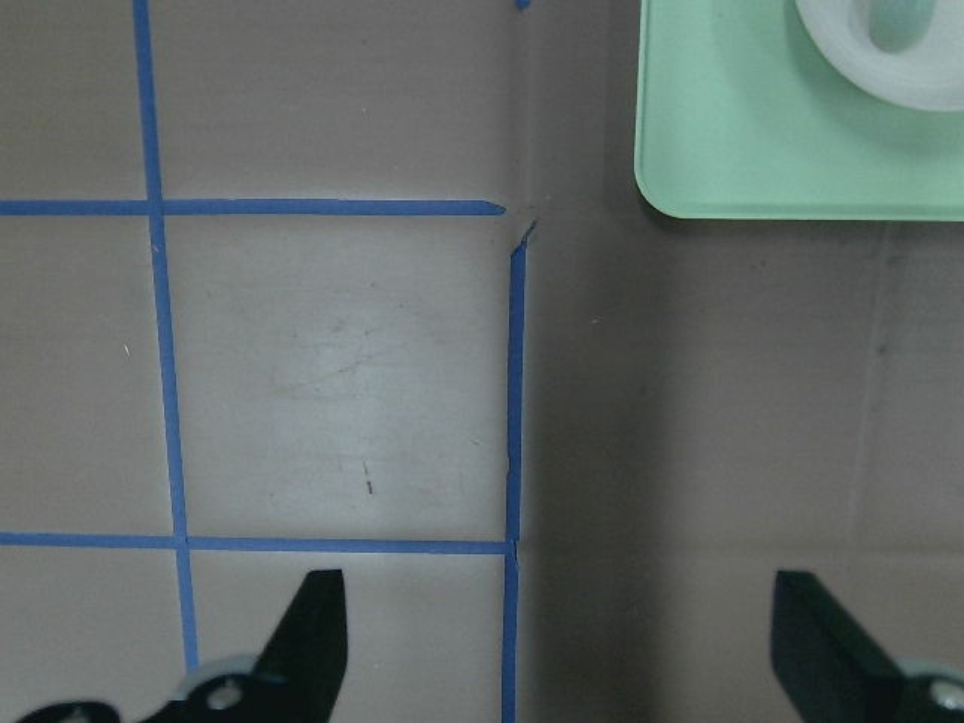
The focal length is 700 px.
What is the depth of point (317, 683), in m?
0.11
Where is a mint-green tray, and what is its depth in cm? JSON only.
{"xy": [755, 131], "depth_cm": 45.1}
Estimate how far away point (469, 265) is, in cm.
47.2
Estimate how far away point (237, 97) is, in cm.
45.2
